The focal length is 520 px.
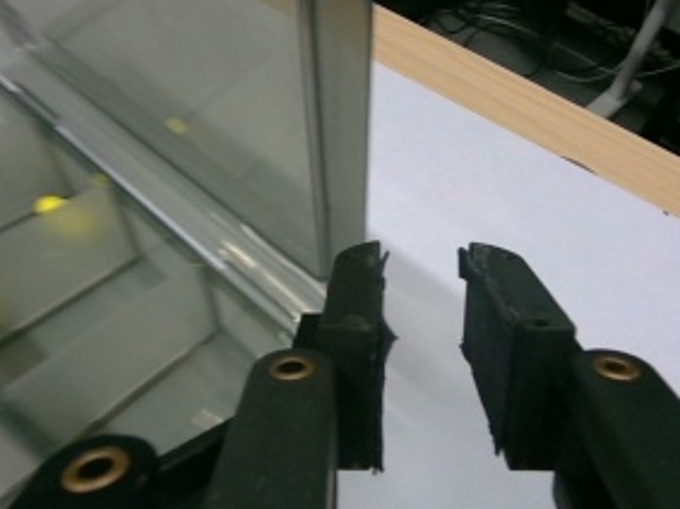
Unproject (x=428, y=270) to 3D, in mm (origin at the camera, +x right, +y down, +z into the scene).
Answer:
(39, 7, 224)

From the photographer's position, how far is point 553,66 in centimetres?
160.6

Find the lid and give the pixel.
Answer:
[174, 87]

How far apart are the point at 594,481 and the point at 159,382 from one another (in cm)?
15.5

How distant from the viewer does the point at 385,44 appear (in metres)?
0.39

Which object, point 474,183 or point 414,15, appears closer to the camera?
point 474,183

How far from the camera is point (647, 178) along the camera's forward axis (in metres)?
0.31

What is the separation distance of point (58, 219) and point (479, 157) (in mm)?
197

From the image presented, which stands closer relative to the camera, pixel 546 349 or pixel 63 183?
pixel 546 349

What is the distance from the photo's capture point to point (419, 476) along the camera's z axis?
169 millimetres

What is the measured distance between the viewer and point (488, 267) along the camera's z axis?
92 mm

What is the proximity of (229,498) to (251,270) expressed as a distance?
124 millimetres

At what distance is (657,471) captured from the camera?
0.163 ft

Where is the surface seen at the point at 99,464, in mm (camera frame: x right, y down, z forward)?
(-27, 24, 61)

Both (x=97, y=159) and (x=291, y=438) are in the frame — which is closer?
(x=291, y=438)

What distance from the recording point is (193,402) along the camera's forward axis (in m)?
0.18

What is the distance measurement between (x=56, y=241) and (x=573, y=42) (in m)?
1.89

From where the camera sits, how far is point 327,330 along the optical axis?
7.6cm
